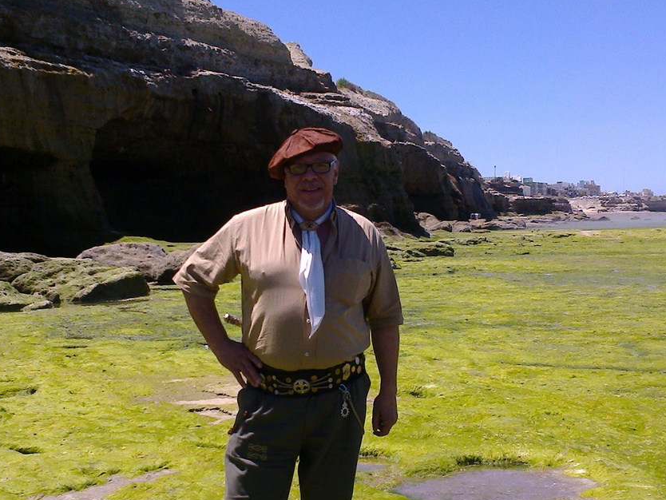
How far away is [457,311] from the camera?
43.4ft

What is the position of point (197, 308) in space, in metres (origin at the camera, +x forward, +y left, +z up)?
(3.26, 0.49, -0.21)

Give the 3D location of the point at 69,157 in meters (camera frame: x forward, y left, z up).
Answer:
(24.38, 7.14, 2.49)

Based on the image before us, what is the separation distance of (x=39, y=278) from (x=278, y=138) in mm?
16035

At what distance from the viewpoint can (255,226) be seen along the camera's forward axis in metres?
3.13

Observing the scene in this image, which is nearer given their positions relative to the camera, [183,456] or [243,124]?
[183,456]

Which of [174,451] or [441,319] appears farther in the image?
[441,319]

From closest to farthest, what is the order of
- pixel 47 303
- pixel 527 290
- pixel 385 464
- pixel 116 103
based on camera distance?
pixel 385 464, pixel 47 303, pixel 527 290, pixel 116 103

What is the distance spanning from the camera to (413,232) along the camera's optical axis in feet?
120

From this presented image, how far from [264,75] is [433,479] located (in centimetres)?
3164

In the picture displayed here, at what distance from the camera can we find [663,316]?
12135mm

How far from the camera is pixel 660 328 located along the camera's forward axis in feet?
36.0

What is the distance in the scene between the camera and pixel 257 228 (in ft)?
10.2

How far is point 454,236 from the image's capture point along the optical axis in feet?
123

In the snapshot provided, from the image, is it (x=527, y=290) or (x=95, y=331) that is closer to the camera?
(x=95, y=331)

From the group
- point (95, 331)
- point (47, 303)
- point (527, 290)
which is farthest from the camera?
point (527, 290)

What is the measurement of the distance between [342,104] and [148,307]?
91.3 feet

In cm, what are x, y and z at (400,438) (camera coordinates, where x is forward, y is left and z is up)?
(609, -46, -128)

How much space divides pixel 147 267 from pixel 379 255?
567 inches

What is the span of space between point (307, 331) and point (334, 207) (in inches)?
20.5

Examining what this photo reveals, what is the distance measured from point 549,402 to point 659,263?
17.6 meters

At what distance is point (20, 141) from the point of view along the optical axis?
76.0ft

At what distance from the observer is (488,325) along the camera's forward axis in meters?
11.6
